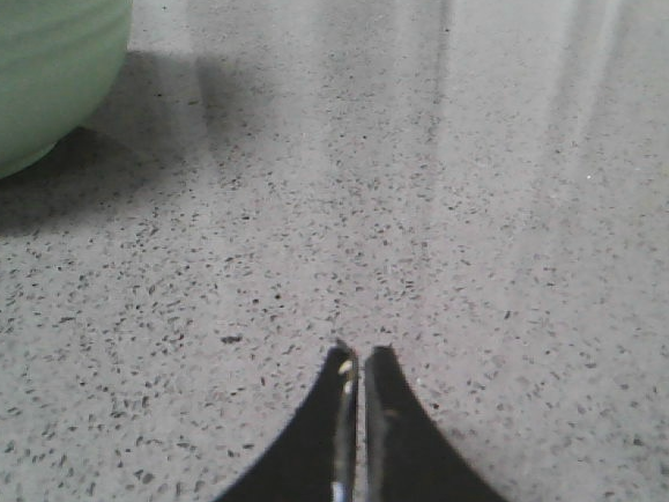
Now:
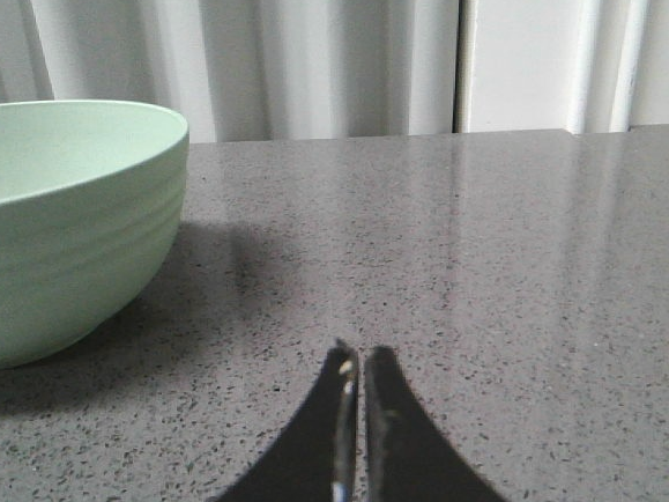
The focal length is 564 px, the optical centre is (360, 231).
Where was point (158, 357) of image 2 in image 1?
[115, 185]
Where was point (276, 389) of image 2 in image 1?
[246, 217]
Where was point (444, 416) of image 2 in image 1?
[424, 244]
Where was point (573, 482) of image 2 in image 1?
[557, 304]
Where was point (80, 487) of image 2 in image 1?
[31, 307]
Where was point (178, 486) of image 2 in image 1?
[139, 307]
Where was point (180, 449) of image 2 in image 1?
[141, 272]
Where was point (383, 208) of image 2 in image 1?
[365, 42]
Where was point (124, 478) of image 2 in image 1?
[79, 299]
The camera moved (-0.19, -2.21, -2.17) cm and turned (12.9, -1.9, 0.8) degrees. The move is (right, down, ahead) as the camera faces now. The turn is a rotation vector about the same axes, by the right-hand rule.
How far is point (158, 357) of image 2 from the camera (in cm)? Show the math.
Match in image 1: (115, 185)
Lens distortion: small
With the camera's turn undone = (115, 185) rotated by (-12.9, 1.9, -0.8) degrees = (135, 316)
Shift in y = 316 − 357 = -41 px
Pixels from centre = 316 − 231 = 85 px
Depth = (focal length × move down − pixels from centre × move ahead) / shift = (564 × (-2.21) − 85 × (-2.17)) / (-41) = (-1246.44 − (-184.45)) / (-41) = -1061.99 / (-41) = 25.9 cm
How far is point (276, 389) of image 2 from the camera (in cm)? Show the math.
Match in image 1: (246, 217)
Lens distortion: small
With the camera's turn undone = (246, 217) rotated by (-12.9, 1.9, -0.8) degrees = (264, 347)
Shift in y = 347 − 389 = -42 px
Pixels from centre = 347 − 231 = 116 px
Depth = (focal length × move down − pixels from centre × move ahead) / shift = (564 × (-2.21) − 116 × (-2.17)) / (-42) = (-1246.44 − (-251.72)) / (-42) = -994.72 / (-42) = 23.7 cm
